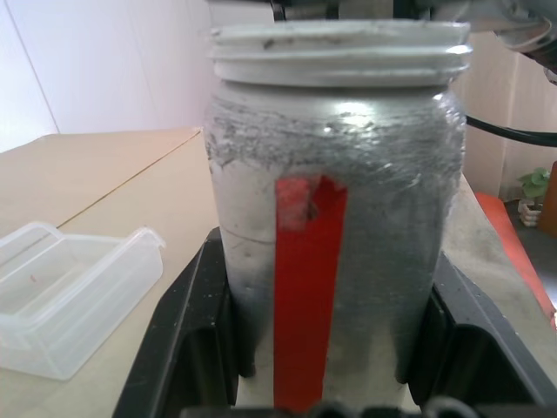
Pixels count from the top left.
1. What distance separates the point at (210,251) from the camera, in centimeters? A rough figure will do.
7
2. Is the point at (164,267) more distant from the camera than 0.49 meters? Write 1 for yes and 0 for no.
0
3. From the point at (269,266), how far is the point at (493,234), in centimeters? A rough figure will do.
23
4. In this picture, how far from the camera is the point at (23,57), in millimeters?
704
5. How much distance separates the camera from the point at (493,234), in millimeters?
235
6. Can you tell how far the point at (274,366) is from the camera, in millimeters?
64
